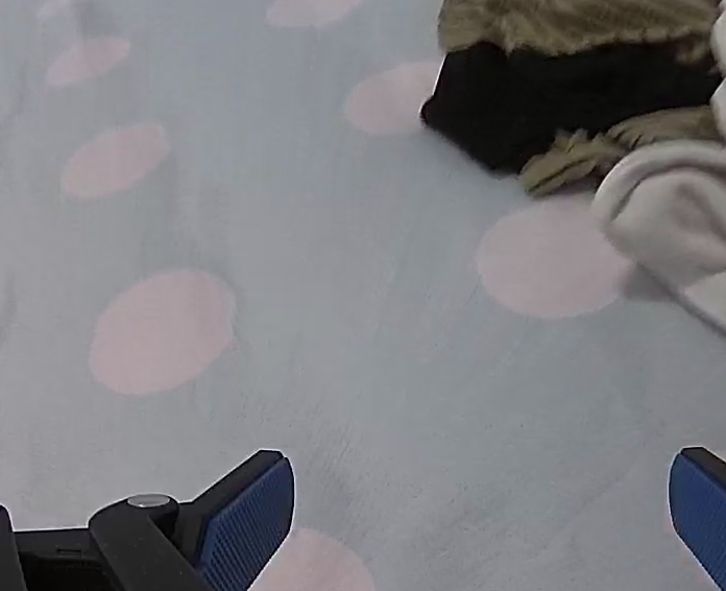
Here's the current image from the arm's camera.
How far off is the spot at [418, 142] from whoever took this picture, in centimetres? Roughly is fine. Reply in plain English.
The z-distance from the camera to the spot at [418, 142] is 39 cm.

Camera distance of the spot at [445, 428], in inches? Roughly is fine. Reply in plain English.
The range from the camera to the spot at [445, 428] is 11 in.

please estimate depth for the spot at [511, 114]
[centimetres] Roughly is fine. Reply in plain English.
Looking through the camera, the spot at [511, 114] is about 37 cm away.

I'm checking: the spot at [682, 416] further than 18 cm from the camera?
Yes.

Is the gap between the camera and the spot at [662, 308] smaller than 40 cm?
Yes.

